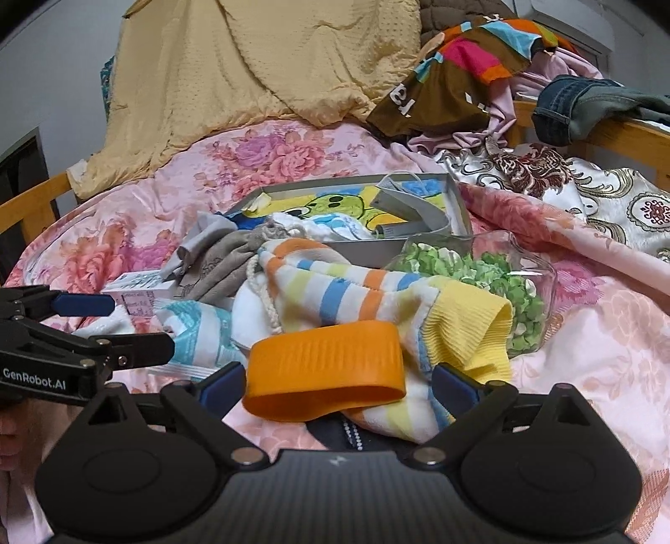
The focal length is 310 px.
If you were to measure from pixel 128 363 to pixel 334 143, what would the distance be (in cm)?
75.3

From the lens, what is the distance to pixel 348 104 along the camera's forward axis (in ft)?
2.38

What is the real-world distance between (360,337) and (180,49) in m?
1.24

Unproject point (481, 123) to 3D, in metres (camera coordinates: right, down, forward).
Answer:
(0.291, -0.341, 0.521)

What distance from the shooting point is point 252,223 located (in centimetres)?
51.2

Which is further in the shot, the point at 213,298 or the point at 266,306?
the point at 213,298

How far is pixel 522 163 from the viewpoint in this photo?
38.4 centimetres

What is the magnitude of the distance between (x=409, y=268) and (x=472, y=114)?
473mm

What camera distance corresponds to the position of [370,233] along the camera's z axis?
370mm

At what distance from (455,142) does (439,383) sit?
616 mm

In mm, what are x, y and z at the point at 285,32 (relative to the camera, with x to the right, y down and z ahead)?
(-196, -938, 830)

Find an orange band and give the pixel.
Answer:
[326,368]

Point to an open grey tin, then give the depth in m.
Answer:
[356,246], 0.320 m

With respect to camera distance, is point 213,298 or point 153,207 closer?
point 213,298

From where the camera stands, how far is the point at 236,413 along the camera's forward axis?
0.20 m

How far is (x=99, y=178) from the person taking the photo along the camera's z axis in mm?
640

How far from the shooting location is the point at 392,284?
0.19m

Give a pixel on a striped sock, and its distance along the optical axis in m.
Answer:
[335, 288], 0.189 m

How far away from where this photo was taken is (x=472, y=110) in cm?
51.2

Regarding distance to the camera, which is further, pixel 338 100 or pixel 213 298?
pixel 338 100
